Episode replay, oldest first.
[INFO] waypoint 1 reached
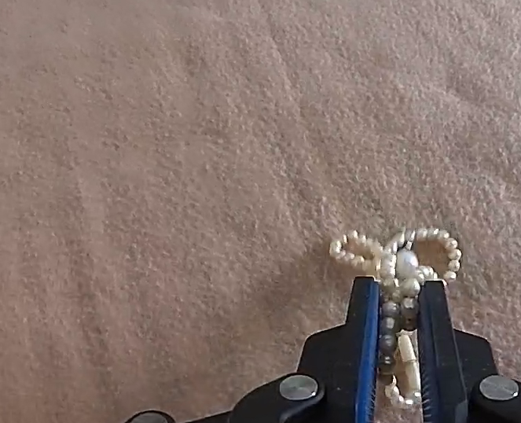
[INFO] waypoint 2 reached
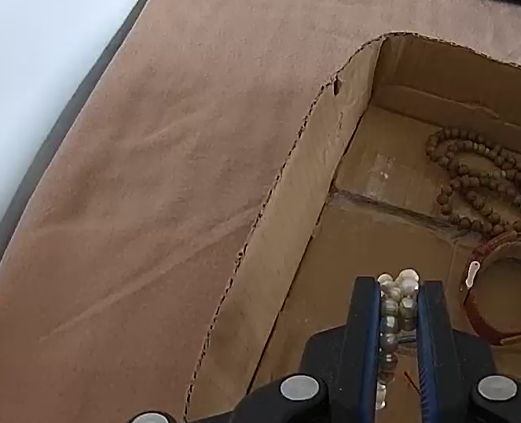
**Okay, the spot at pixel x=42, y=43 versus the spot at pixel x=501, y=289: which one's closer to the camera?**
the spot at pixel x=501, y=289

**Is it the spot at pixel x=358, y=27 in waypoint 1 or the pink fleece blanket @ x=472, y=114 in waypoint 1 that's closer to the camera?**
the pink fleece blanket @ x=472, y=114 in waypoint 1

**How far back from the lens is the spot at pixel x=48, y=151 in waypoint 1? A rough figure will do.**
around 19 cm

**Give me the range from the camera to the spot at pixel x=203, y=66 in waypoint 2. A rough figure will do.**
around 35 cm

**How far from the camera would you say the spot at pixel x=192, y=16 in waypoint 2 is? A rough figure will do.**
around 38 cm

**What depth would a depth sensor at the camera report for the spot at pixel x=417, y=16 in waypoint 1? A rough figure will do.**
around 21 cm

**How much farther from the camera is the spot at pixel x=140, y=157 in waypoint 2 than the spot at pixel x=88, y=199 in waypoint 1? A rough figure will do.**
12 cm

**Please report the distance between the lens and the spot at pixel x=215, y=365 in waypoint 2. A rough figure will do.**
around 18 cm

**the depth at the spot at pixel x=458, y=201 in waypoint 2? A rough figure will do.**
around 27 cm

